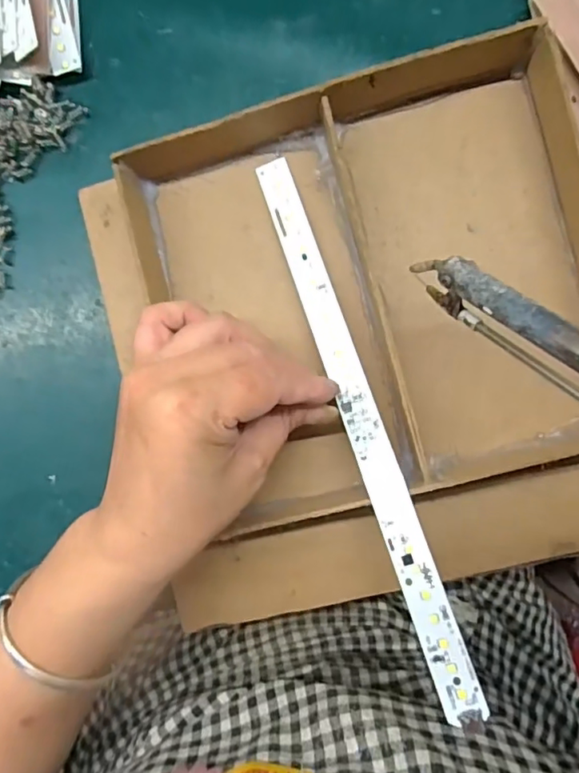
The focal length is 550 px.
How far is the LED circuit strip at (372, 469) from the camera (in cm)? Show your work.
Opposite edges: (266, 162), (471, 720)
Physical size ≈ 29.0 cm
Apparent size = sqrt((471 - 266)^2 + (720 - 162)^2) = 594 px
Depth = focal length * physical size / apparent size = 550 * 29.0 / 594 = 26.9 cm
